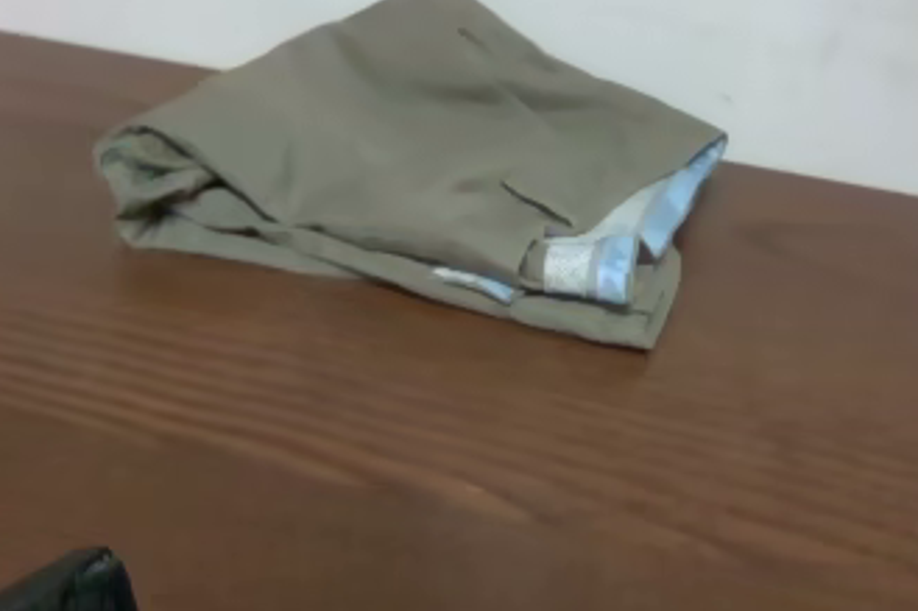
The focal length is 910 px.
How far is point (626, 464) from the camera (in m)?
0.354
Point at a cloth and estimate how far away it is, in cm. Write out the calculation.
Pixel: (408, 157)
Opposite edges: (184, 94), (692, 199)
Size in pixels = sqrt((692 - 184)^2 + (199 - 94)^2) = 519 px
True size ≈ 26.5 cm
Depth = focal length * true size / size in pixels = 910 * 26.5 / 519 = 46.5 cm
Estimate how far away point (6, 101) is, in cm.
55.1
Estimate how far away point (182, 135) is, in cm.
41.5
